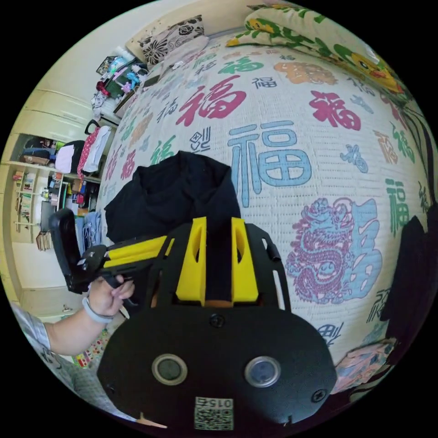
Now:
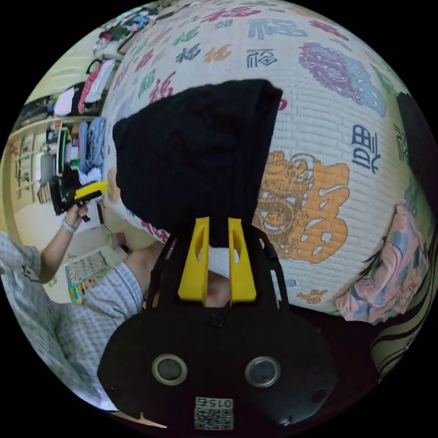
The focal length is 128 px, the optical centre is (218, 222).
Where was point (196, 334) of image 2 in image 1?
on the gripper
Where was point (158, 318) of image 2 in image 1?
on the gripper
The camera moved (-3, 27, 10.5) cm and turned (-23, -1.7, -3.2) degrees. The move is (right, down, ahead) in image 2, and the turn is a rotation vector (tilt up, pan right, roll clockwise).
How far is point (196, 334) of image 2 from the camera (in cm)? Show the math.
In image 1: it moves with the camera, so can't triangulate
Depth ≈ 3.9 cm
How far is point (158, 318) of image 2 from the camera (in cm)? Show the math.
In image 1: it moves with the camera, so can't triangulate
Depth ≈ 4.3 cm
